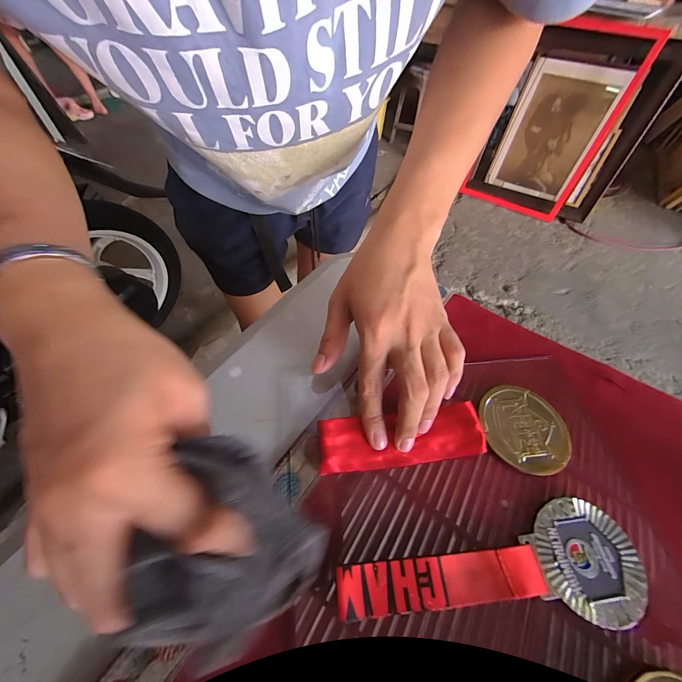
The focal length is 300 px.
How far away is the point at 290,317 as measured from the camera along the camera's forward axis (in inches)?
12.12

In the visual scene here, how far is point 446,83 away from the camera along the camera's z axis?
0.252 m

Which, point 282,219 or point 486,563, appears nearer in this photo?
point 486,563

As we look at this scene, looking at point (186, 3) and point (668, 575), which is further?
point (668, 575)

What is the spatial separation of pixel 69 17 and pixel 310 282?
235 mm

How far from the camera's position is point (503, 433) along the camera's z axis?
0.798 feet

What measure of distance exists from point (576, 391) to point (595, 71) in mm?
2270

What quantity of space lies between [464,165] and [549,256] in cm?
162.2

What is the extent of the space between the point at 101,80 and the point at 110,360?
7.39 inches

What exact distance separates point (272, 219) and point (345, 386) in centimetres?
31.0

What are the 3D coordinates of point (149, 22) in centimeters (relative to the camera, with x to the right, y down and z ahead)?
(-9.9, -16.4, 15.4)

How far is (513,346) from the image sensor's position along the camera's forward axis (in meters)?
0.306

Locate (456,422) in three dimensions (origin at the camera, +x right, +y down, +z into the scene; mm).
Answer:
(92, 65, 238)

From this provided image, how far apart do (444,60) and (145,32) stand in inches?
8.99

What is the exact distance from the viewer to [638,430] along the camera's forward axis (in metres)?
0.258

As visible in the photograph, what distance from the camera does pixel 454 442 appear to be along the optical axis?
234 mm

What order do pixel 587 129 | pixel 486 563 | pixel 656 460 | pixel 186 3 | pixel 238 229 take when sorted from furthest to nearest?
pixel 587 129 → pixel 238 229 → pixel 656 460 → pixel 486 563 → pixel 186 3

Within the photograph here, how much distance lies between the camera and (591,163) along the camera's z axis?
1.649m

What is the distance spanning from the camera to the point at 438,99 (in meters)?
0.255

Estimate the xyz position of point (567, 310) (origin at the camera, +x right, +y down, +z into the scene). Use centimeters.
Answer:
(102.9, -13.7, 136.2)

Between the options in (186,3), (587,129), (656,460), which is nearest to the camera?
(186,3)

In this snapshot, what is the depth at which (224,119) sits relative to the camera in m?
0.218

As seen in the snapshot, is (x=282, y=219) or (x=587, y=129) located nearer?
(x=282, y=219)
